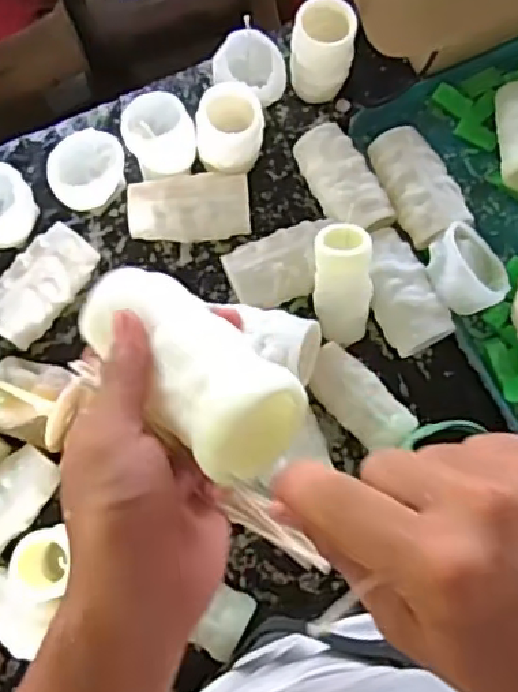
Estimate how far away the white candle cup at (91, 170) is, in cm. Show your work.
Edge pixels: (86, 128), (86, 212)
Actual size ≈ 8.4 cm
Size in pixels = 212 - 128 = 84 px
Focal length ≈ 750 px
Distance = focal length × actual size / size in pixels = 750 × 8.4 / 84 = 75.0 cm
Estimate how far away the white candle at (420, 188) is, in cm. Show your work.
Edge pixels: (383, 132), (439, 236)
Actual size ≈ 12.0 cm
Size in pixels = √((439 - 383)² + (236 - 132)²) = 118 px
Distance = focal length × actual size / size in pixels = 750 × 12.0 / 118 = 76.3 cm
